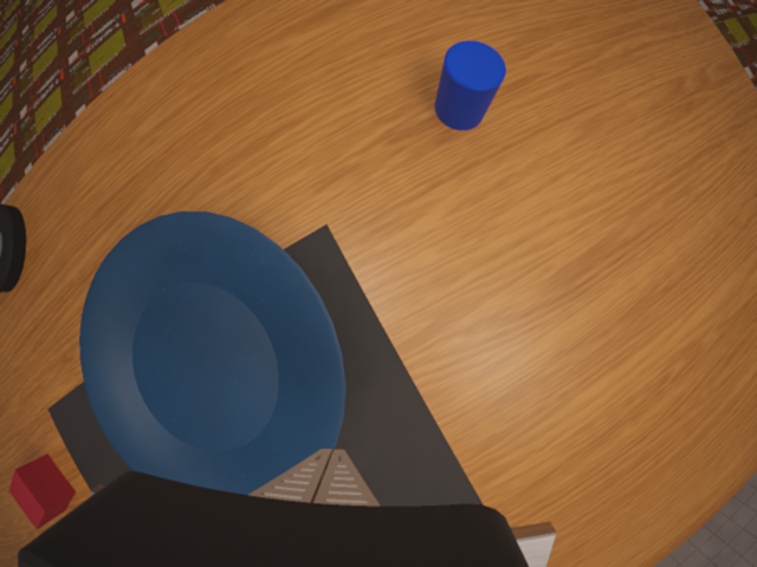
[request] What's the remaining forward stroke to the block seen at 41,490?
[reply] About 5.3 centimetres along the axis.
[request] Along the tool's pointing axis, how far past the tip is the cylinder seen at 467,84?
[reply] Around 2.9 centimetres to go.
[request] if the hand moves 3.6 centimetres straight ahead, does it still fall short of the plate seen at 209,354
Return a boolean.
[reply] true
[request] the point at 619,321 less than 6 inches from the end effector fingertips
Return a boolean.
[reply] false
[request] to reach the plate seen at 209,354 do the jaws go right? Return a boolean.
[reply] false
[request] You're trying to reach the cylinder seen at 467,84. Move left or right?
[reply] I'd say right.
